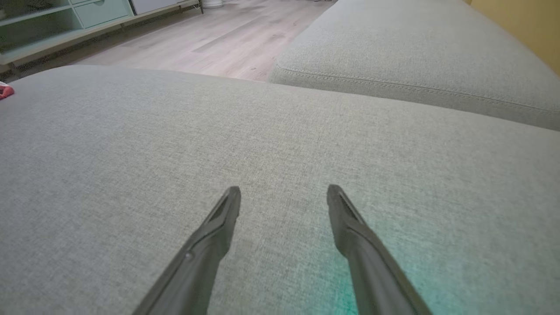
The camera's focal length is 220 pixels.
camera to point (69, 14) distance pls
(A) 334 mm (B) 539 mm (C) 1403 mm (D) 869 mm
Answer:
C
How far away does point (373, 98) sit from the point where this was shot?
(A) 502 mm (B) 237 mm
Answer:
B
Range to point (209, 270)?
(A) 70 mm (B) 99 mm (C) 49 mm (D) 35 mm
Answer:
A
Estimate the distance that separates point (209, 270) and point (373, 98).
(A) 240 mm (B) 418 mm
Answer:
A
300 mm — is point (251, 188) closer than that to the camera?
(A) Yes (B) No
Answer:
A
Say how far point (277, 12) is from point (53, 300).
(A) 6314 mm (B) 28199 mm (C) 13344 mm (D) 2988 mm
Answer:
D
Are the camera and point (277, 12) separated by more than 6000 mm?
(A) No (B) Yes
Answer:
A
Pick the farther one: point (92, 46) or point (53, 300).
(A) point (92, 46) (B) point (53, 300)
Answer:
A
